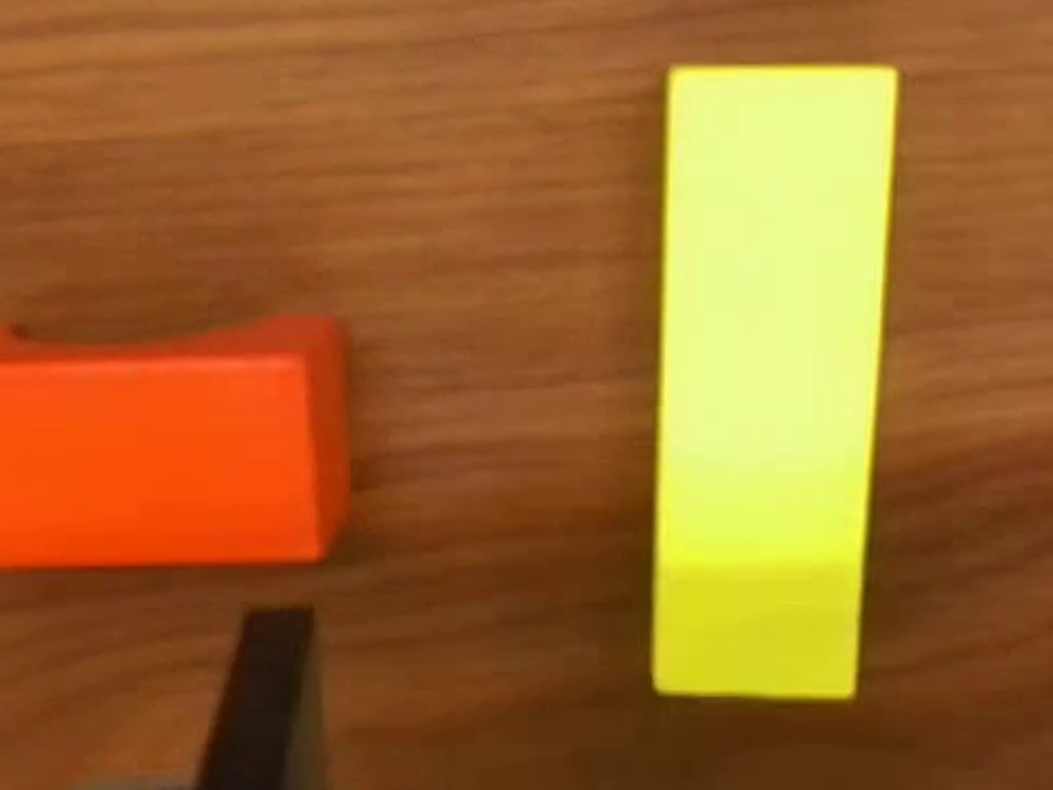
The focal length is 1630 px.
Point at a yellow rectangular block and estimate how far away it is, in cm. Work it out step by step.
Location: (783, 129)
Edges: (763, 694), (783, 69)
Apparent size = √((783 − 763)² + (694 − 69)²) = 625 px
Physical size ≈ 9.0 cm
Depth = focal length × physical size / apparent size = 1630 × 9.0 / 625 = 23.5 cm
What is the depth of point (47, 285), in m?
0.25
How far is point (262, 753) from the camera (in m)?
0.13
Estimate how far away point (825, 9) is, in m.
0.23
